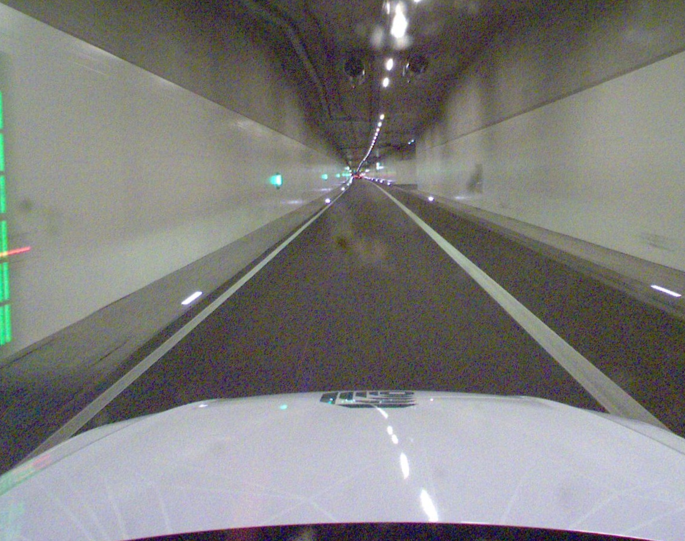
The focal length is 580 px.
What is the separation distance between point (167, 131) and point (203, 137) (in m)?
2.11

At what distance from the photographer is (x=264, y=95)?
17524mm

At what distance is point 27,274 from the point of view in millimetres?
5329

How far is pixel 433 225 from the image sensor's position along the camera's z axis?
51.6 ft

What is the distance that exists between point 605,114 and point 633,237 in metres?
2.31

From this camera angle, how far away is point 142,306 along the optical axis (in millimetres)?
6990

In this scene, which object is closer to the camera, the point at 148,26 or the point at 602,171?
the point at 148,26

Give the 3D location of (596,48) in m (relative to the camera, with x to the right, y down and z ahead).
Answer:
(4.74, -4.03, 10.02)

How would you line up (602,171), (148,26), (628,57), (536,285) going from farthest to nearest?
(602,171) > (628,57) > (148,26) > (536,285)

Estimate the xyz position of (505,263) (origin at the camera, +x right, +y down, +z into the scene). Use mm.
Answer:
(2631, -124, 9246)

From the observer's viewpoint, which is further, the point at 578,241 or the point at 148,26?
the point at 578,241

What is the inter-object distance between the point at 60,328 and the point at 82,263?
2.43ft

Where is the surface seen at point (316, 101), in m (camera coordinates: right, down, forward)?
(-1.37, -9.06, 30.37)

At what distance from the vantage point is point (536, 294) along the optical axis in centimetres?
703

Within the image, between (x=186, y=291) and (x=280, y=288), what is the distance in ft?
3.97

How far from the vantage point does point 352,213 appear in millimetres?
21516

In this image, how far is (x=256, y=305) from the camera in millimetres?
6939

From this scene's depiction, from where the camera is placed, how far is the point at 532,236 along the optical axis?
12.5m

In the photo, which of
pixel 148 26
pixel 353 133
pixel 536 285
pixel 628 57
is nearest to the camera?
pixel 536 285

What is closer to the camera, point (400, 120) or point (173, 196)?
point (173, 196)

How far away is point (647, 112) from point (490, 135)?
11294 mm

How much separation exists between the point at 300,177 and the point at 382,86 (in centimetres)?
665

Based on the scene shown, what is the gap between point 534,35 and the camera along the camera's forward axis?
13.7m
